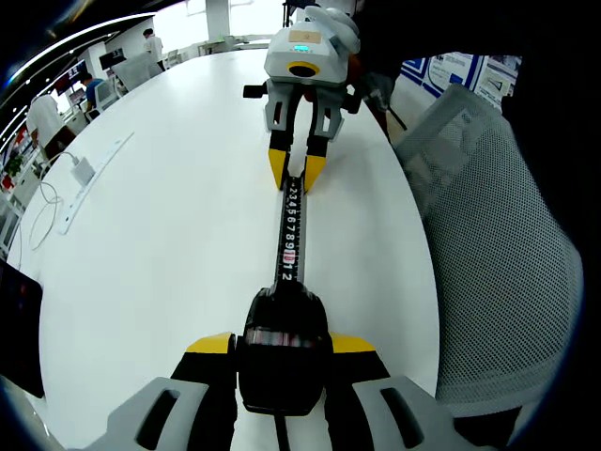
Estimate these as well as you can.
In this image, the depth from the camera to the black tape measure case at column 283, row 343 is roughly 7.8 centimetres.
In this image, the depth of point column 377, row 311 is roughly 17.2 centimetres.
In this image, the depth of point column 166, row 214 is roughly 21.4 centimetres.
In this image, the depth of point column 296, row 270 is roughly 18.5 centimetres.
